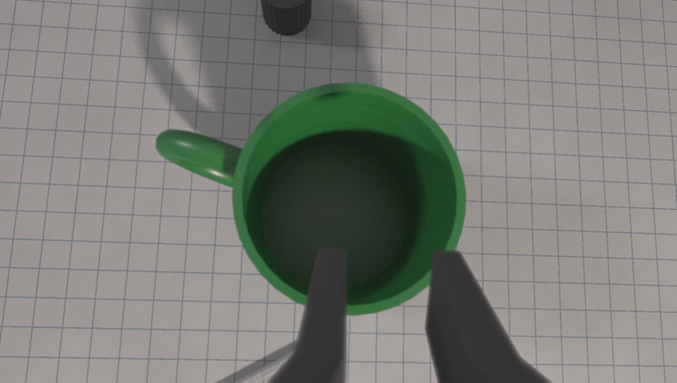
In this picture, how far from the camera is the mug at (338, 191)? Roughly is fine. About 22 centimetres.
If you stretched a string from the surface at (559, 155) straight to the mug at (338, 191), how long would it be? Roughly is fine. About 11 centimetres.
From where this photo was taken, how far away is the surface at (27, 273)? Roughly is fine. About 21 centimetres.
